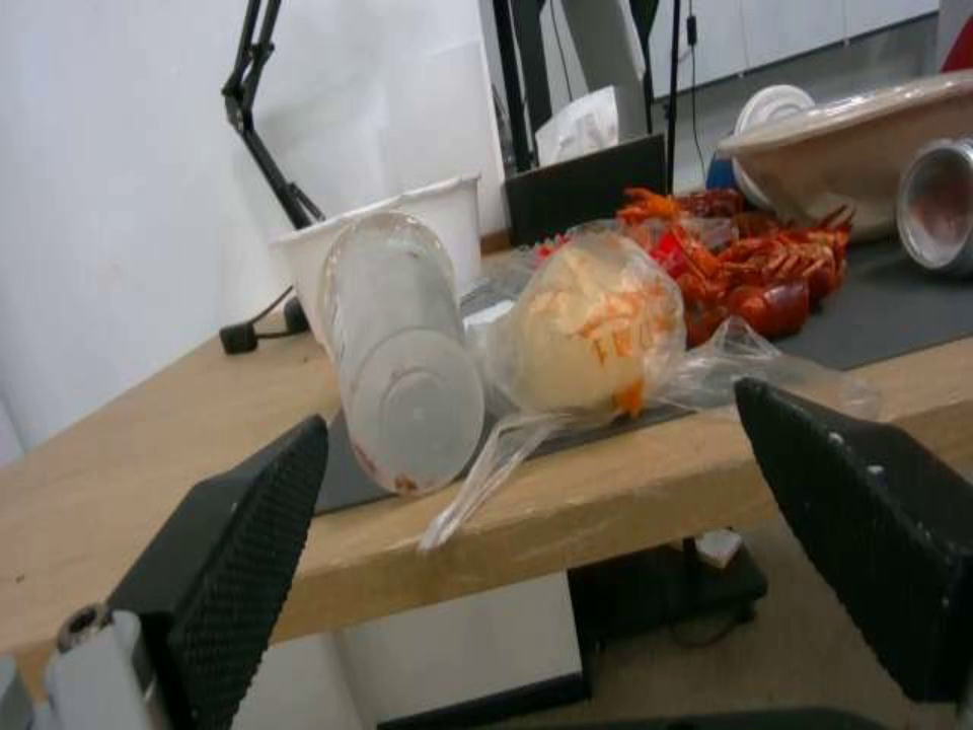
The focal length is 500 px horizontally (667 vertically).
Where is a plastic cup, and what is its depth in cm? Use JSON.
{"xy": [410, 383], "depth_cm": 19.5}
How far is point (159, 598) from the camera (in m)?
0.070
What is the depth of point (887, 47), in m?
2.679
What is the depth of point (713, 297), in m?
0.250
